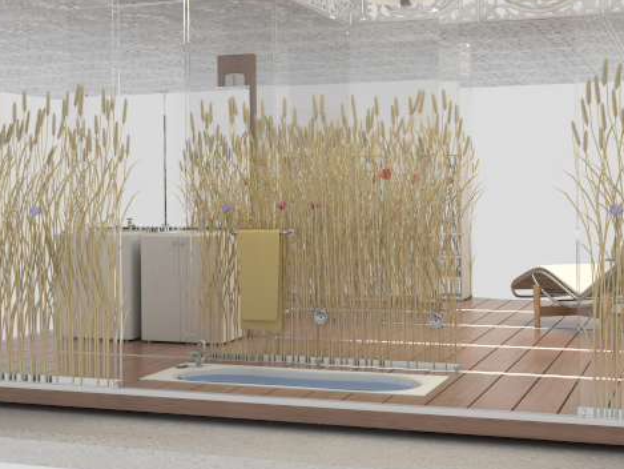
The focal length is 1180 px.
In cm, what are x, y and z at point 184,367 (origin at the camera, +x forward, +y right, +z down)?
(743, -81, 84)

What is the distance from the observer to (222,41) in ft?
25.2

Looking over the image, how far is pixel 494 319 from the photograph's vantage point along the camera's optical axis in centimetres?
1033

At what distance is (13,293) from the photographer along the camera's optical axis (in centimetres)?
681

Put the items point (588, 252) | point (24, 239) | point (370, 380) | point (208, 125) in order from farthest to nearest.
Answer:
point (208, 125) > point (370, 380) > point (24, 239) > point (588, 252)

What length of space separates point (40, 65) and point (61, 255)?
110 centimetres

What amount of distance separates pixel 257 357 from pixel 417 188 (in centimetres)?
151

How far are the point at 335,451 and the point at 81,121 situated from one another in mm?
2350

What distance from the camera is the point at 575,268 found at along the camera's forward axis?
964 centimetres

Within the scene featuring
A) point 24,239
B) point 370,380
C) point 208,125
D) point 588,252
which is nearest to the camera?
point 588,252

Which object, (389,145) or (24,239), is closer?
(24,239)

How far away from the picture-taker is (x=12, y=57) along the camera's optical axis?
6.76 metres

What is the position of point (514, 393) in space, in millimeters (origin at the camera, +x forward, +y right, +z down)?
(6558, 1088, 860)

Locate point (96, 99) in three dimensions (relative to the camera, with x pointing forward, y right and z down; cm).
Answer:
(660, -122, -77)

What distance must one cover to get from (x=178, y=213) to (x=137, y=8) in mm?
1665

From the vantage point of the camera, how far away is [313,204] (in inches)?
297

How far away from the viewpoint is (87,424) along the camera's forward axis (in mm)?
6451

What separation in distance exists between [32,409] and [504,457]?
9.17ft

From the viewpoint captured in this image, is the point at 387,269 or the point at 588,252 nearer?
the point at 588,252

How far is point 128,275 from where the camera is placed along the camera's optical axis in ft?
28.6

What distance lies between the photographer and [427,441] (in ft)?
20.0

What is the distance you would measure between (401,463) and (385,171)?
231 centimetres

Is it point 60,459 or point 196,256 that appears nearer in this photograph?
point 60,459
